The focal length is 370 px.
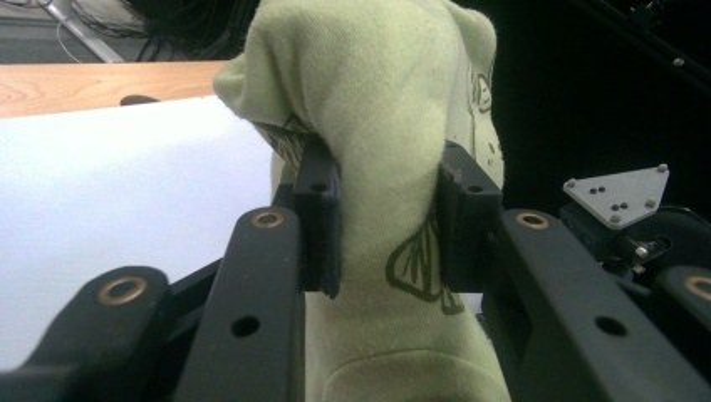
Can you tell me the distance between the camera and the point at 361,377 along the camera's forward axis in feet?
0.327

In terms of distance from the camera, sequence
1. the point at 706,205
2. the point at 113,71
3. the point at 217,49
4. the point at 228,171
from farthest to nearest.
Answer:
the point at 217,49, the point at 706,205, the point at 113,71, the point at 228,171

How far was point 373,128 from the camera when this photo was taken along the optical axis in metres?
0.093

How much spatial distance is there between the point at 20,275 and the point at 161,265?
0.239 ft

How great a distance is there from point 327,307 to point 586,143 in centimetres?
115.7

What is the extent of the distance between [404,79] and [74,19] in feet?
6.638

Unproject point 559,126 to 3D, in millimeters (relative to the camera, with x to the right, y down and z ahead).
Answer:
(588, -216, 1045)

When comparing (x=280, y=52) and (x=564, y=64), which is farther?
(x=564, y=64)

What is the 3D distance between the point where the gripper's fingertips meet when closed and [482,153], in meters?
0.051

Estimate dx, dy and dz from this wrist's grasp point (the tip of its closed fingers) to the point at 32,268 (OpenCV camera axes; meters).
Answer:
(-0.194, 0.044, 0.104)

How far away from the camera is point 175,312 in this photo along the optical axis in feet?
0.218

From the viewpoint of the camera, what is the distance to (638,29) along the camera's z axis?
0.883m

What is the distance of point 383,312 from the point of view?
0.099m

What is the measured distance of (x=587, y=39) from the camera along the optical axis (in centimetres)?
93.8

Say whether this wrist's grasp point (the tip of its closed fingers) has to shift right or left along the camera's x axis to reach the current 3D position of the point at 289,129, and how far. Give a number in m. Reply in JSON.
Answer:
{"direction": "left", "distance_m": 0.024}

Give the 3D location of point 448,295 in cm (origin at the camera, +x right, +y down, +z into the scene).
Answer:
(2.5, 2.6, 9.9)

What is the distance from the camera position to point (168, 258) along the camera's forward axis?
0.259 metres

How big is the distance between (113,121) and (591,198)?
399mm

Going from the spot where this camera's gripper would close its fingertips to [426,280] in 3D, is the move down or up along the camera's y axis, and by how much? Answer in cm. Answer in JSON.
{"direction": "down", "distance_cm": 2.6}

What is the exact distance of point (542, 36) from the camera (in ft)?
3.219

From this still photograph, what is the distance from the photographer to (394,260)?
9.7 cm

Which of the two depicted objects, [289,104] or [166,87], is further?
[166,87]

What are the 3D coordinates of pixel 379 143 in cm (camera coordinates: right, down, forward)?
(0.6, -1.5, 9.3)

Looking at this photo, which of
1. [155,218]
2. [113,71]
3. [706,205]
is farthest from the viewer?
[706,205]

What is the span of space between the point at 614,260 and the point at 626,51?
0.920m

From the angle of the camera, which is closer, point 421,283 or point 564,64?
point 421,283

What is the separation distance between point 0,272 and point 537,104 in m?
1.160
